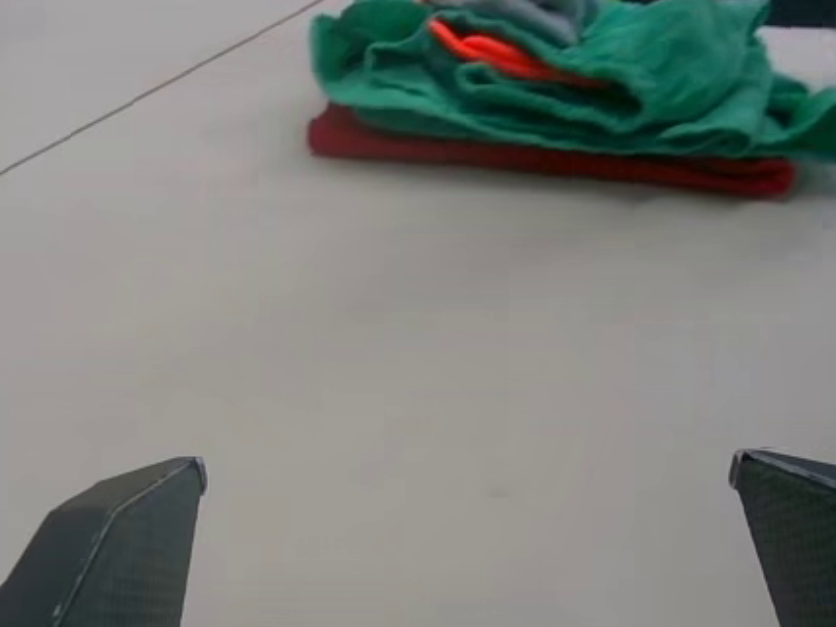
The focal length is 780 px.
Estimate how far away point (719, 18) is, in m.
0.40
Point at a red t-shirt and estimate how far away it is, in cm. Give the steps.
Pixel: (541, 153)
Opposite edges: (309, 128), (789, 186)
Apparent size = sqrt((789 - 309)^2 + (186 - 128)^2) = 483 px
Physical size: about 23.0 cm
Distance = focal length * physical size / apparent size = 780 * 23.0 / 483 = 37.1 cm
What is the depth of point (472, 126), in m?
0.35
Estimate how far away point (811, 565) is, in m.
0.08
